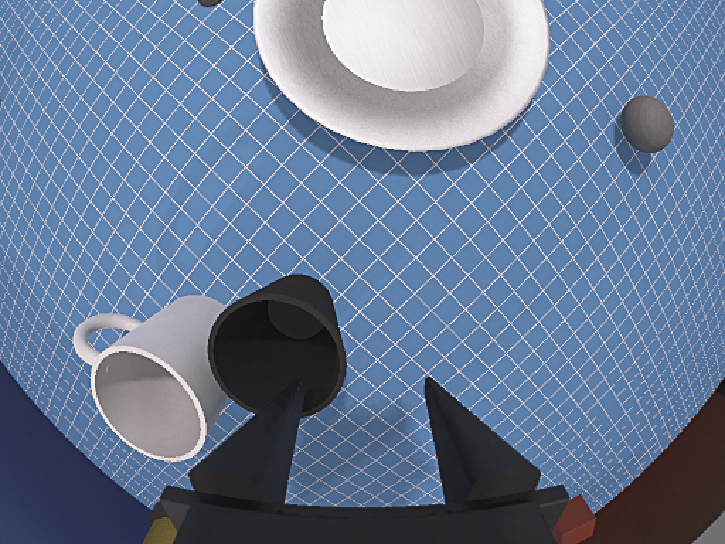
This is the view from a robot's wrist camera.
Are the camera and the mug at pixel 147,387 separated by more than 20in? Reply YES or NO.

NO

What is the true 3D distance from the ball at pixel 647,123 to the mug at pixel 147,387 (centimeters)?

37.9cm

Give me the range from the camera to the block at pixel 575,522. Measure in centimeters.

25.9cm

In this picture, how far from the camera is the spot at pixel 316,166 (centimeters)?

21.0cm

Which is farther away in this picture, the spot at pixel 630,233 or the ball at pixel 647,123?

the spot at pixel 630,233

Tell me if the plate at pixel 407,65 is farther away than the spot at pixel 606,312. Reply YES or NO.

NO

